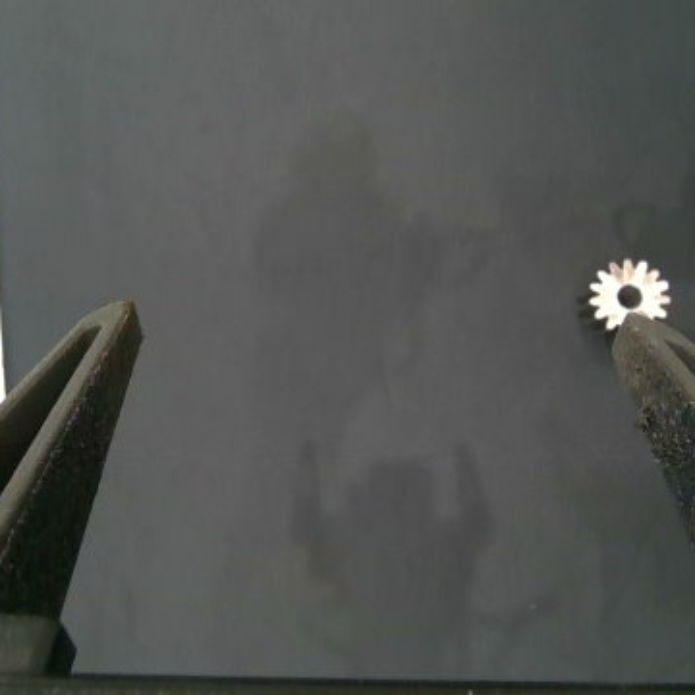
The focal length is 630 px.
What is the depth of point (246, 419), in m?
0.454
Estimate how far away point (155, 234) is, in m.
0.479
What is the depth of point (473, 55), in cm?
47.3
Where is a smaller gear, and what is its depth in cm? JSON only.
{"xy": [628, 292], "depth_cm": 41.5}
